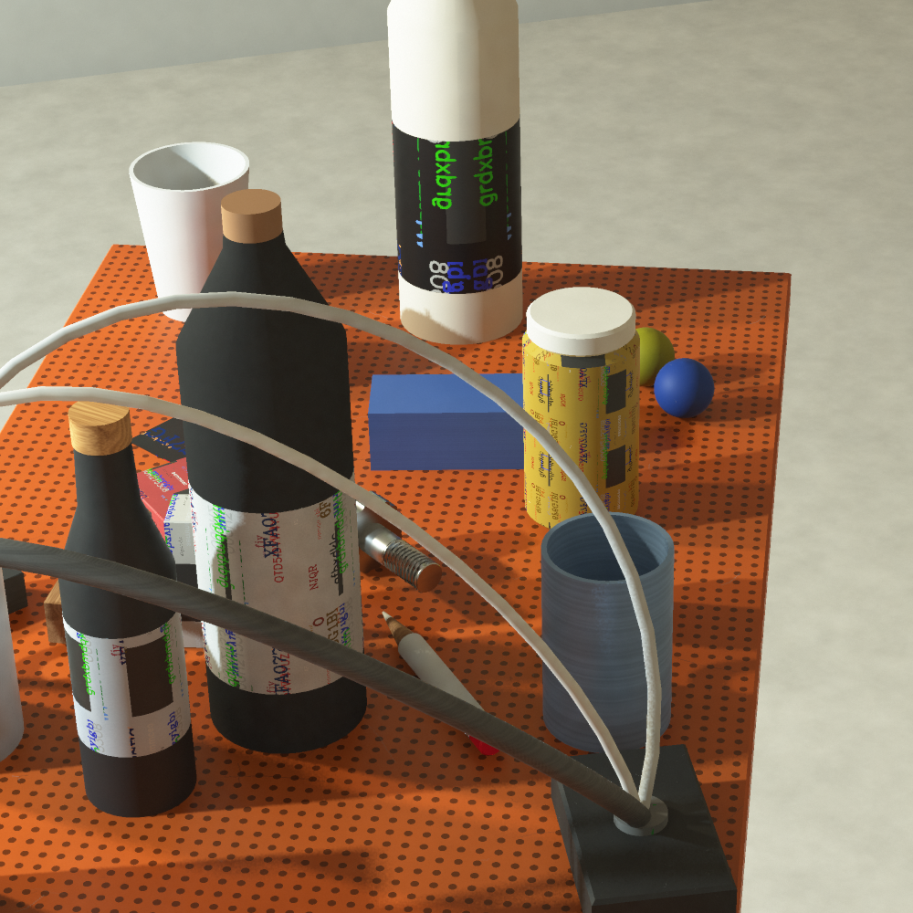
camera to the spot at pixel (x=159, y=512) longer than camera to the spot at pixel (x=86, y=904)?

Yep

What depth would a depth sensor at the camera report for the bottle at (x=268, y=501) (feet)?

Around 4.3 feet

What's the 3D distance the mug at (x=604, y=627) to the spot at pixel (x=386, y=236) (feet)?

Around 7.4 feet

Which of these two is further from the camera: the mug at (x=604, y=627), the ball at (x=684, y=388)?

The ball

